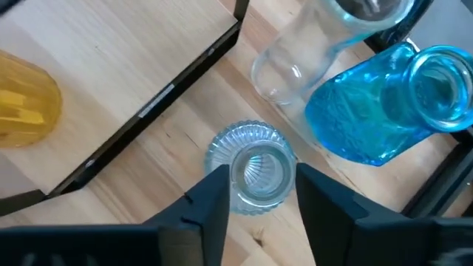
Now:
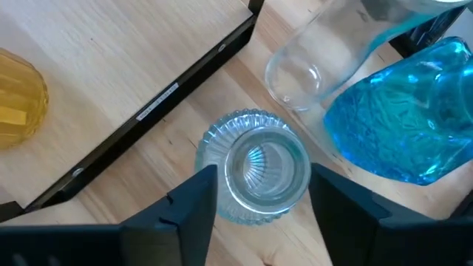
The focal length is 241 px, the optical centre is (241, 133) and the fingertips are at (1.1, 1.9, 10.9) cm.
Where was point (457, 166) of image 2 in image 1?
[405, 149]
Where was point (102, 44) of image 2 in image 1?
[105, 51]
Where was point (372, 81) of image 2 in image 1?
[336, 81]
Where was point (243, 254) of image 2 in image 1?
[238, 235]
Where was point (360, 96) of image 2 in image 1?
[328, 93]
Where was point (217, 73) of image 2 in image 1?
[208, 72]
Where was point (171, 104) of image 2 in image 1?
[168, 102]
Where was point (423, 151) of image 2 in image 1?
[378, 139]
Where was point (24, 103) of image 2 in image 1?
[42, 106]
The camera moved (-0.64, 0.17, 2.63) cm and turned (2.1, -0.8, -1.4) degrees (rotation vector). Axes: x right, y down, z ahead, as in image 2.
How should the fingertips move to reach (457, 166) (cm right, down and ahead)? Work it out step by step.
Same point in image 1: (405, 149)
Lens distortion: small
Corrected for the turn = (405, 149) rotated by (-2.1, 0.8, 1.4) degrees = (410, 162)
Disparity in x = 410 - 457 = -47 px
Pixels from centre = 410 - 241 = 169 px
Depth = (focal length · move right - pixels from centre · move ahead) / disparity = (241 · (-0.64) - 169 · 2.63) / (-47) = (-154.24 - 444.47) / (-47) = -598.71 / (-47) = 12.7 cm
Right of the camera = (x - centre x) · depth / focal length = (457 - 241) · 12.7 / 241 = 11.4 cm
Down from the camera = (y - centre y) · depth / focal length = (166 - 133) · 12.7 / 241 = 1.7 cm
Offset = (right, down, depth) - fingertips = (11.4, 1.7, 12.7) - (1.1, 1.9, 10.9) = (10.3, -0.2, 1.8) cm
Would closing now pinch that exact spot? no
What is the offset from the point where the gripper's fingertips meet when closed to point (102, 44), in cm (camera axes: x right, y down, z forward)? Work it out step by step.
Same point in image 1: (105, 51)
Lens distortion: small
Corrected for the turn = (105, 51) rotated by (-2.1, 0.8, 1.4) degrees = (113, 58)
Disparity in y = 58 - 44 = 14 px
Pixels from centre = 58 - 133 = -75 px
Depth = (focal length · move down - pixels from centre · move ahead) / disparity = (241 · 0.17 - (-75) · 2.63) / 14 = (40.97 - (-197.25)) / 14 = 238.22 / 14 = 17.0 cm
Right of the camera ≈ -10.0 cm
Down from the camera ≈ -6.3 cm
Offset = (right, down, depth) - fingertips = (-10.0, -6.3, 17.0) - (1.1, 1.9, 10.9) = (-11.1, -8.2, 6.1) cm
Would closing now pinch that exact spot? no
